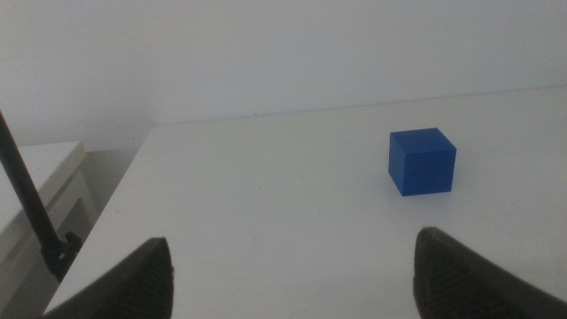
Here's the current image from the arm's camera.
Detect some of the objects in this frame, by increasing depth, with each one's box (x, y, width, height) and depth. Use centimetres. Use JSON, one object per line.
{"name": "blue cube", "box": [389, 128, 67, 68], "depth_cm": 38.1}
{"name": "black metal pole", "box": [0, 111, 81, 171], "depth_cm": 46.0}
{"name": "white cabinet", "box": [0, 142, 98, 172], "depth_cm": 57.7}

